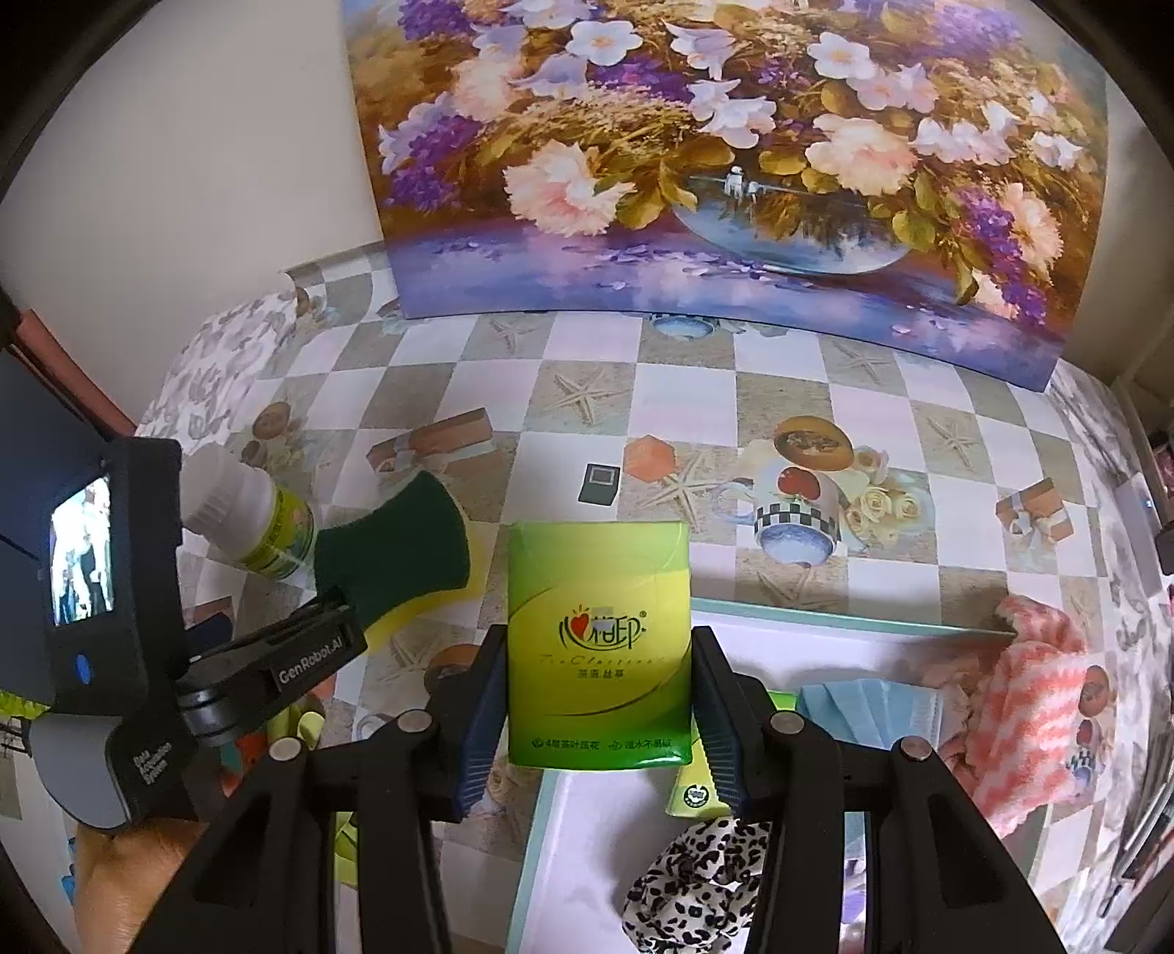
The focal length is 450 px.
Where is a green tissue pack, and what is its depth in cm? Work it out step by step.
Pixel: (596, 647)
Endpoints: (507, 646), (689, 645)
Apparent span = √((689 − 507)² + (646 − 645)²) = 182 px
Real span ≈ 4.4 cm
Distance from the camera = focal length × real span / apparent span = 450 × 4.4 / 182 = 10.9 cm
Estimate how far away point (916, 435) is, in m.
0.248
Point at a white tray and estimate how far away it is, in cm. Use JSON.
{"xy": [601, 826], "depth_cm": 18.3}
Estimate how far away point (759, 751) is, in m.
0.069
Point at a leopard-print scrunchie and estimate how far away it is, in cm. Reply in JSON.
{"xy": [695, 899], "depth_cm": 12.7}
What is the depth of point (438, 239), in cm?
28.4
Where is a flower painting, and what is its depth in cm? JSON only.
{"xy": [792, 170], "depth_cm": 20.4}
